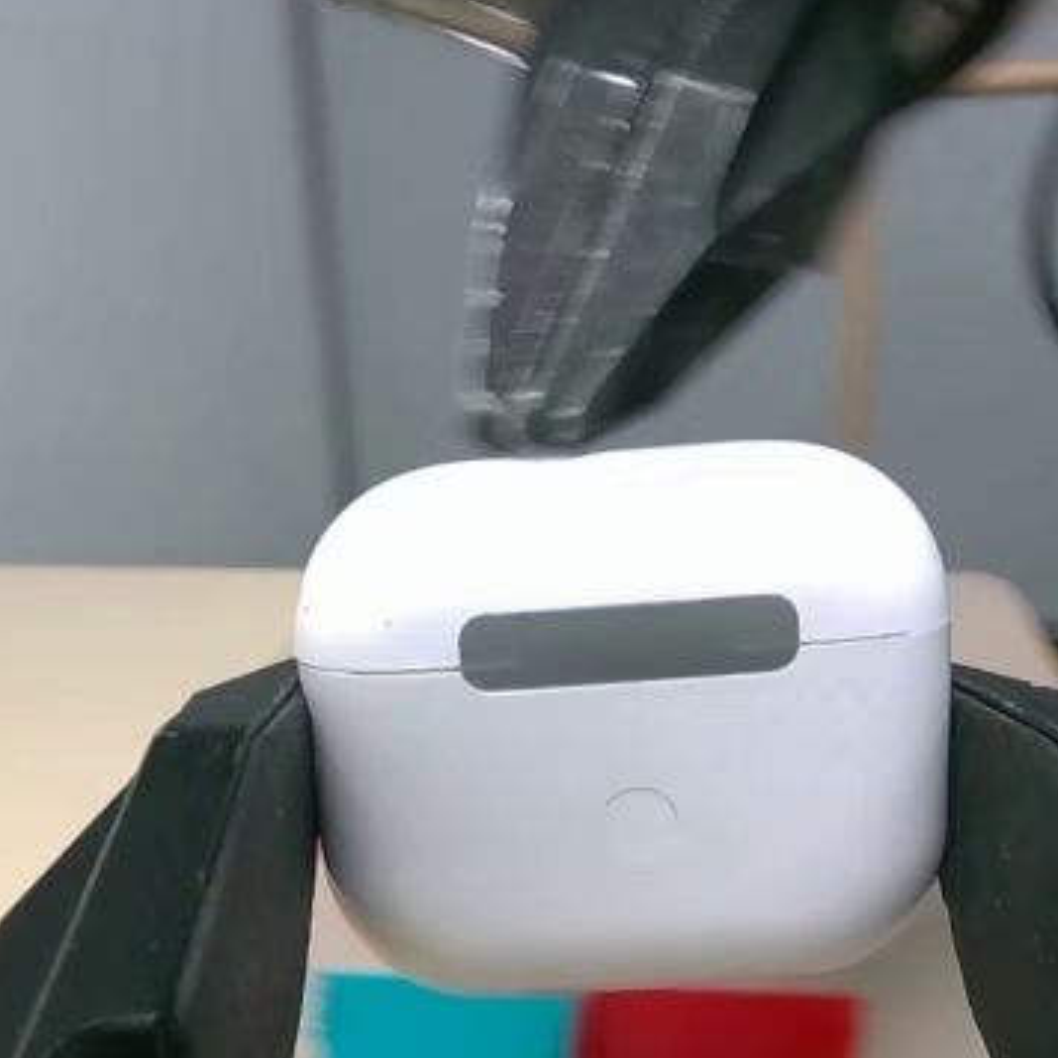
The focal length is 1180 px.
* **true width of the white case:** 0.049 m
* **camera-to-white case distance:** 0.088 m
